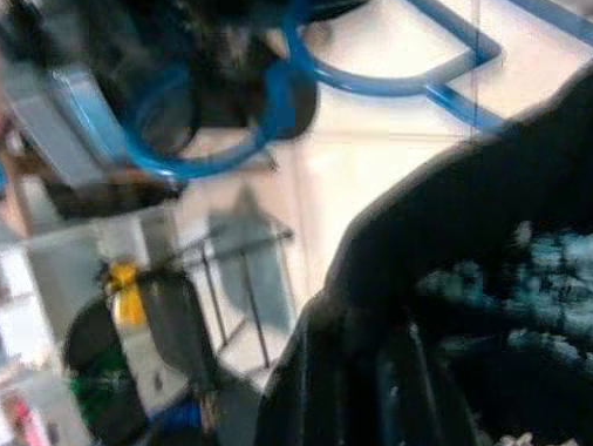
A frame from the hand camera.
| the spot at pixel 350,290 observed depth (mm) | 86 |
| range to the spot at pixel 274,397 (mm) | 75 |
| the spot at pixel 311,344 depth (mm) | 81 |
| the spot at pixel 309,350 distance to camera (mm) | 80 |
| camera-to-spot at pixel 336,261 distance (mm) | 94 |
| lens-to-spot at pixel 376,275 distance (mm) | 87 |
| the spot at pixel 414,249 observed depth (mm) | 91 |
